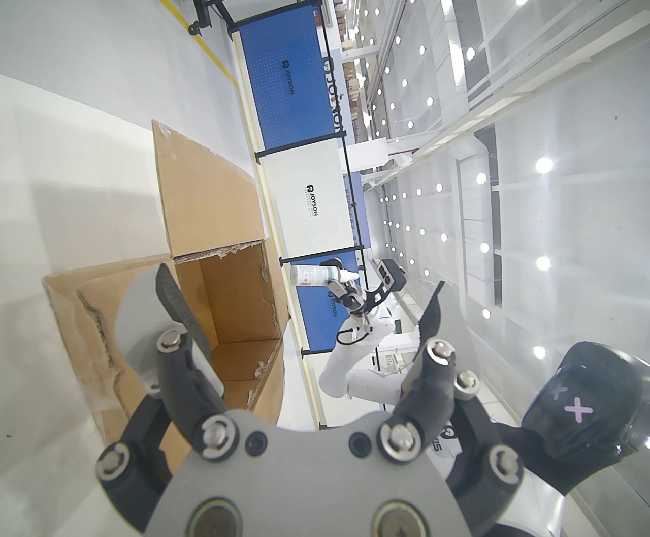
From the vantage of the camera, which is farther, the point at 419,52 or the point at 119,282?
the point at 419,52

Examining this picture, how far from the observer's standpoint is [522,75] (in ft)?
9.977

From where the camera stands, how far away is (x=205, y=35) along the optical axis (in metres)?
2.106

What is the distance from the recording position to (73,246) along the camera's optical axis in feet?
0.897

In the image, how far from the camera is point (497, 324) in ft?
15.751

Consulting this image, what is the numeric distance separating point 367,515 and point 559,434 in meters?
0.583

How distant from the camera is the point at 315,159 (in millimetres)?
2889

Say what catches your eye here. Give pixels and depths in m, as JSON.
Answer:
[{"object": "bottle", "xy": [313, 275], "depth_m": 0.478}]

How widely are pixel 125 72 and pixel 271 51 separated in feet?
7.265

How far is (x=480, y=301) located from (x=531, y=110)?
11.720ft

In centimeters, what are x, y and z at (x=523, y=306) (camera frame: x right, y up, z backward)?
(383.4, -60.6, -420.0)

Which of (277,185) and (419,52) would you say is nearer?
(277,185)

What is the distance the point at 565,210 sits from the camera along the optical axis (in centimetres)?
327.8

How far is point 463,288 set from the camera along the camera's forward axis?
5547 millimetres

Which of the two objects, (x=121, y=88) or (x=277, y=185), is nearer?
(x=121, y=88)

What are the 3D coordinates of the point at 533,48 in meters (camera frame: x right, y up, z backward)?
(3.042, 3.056, -2.892)

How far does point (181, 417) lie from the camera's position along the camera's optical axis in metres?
0.068

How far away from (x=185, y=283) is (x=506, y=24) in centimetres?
552.4
